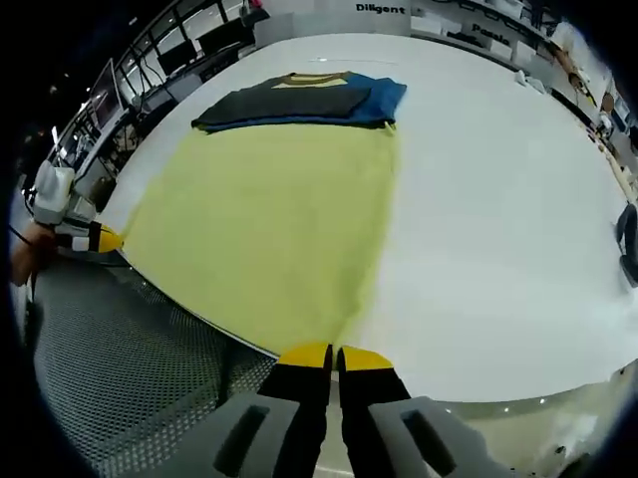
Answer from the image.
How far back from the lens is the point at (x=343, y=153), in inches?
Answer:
Approximately 8 in.
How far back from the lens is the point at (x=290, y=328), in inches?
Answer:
Approximately 6 in.
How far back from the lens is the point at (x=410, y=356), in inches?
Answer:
Approximately 5 in.
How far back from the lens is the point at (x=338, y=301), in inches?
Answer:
Approximately 6 in.
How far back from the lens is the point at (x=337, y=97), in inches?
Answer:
Approximately 10 in.
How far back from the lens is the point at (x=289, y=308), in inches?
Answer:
Approximately 6 in.
